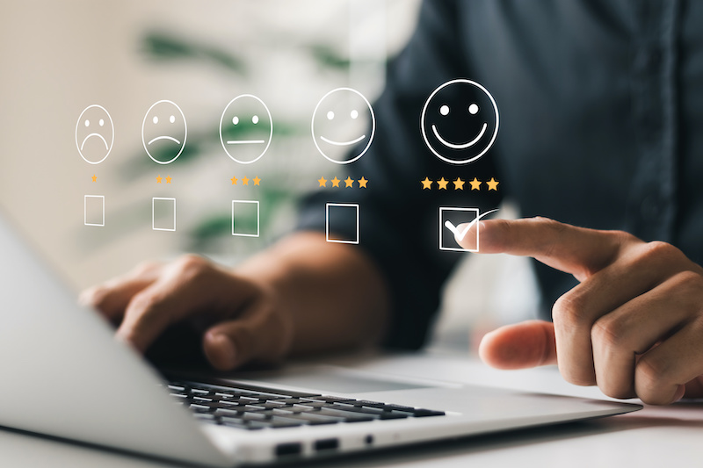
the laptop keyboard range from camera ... 49.9 cm.
